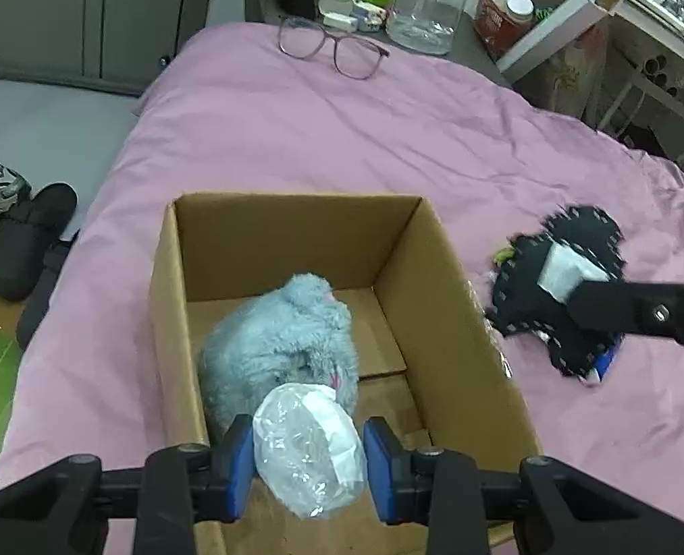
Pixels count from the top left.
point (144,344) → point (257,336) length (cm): 9
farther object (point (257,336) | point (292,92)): point (292,92)
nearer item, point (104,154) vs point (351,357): point (351,357)
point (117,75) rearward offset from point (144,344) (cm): 90
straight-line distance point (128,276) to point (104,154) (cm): 91
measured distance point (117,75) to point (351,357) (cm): 127
